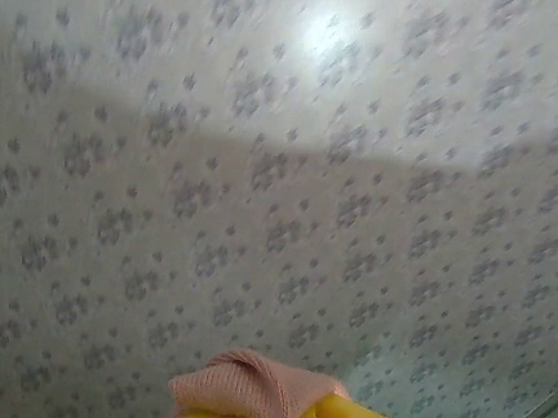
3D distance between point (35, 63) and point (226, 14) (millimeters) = 170
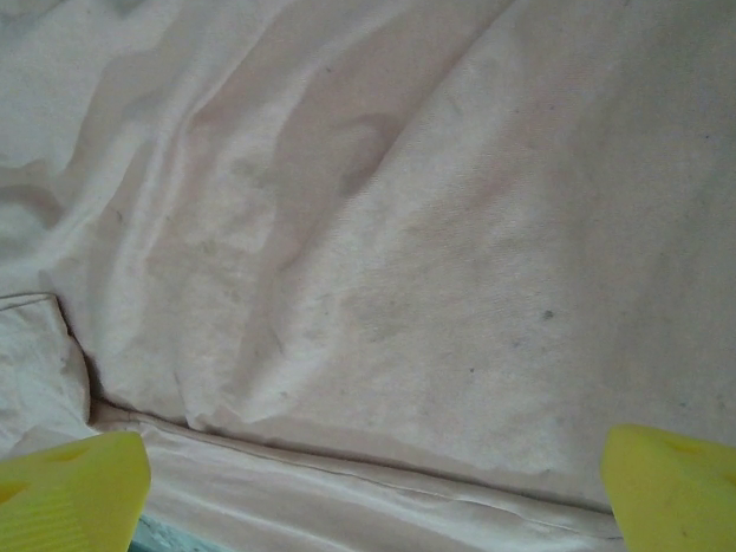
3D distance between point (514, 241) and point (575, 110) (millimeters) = 53
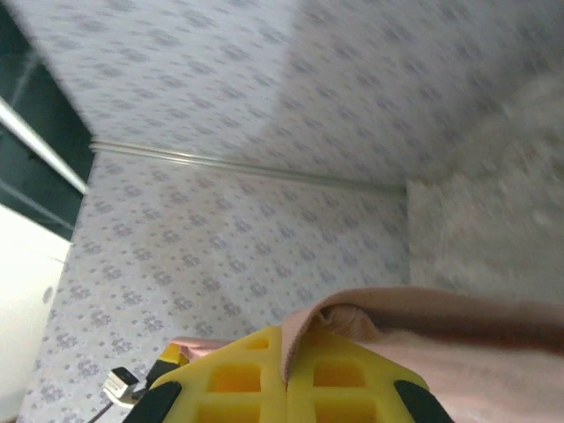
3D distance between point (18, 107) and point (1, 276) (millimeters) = 1361
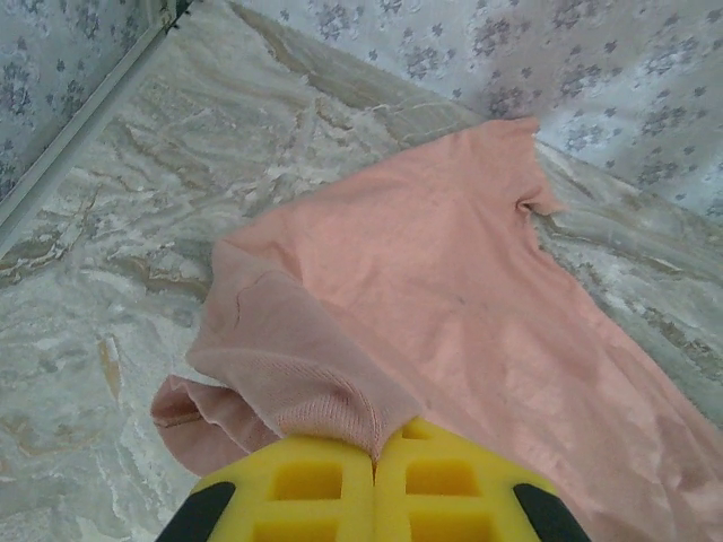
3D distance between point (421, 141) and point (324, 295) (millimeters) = 240
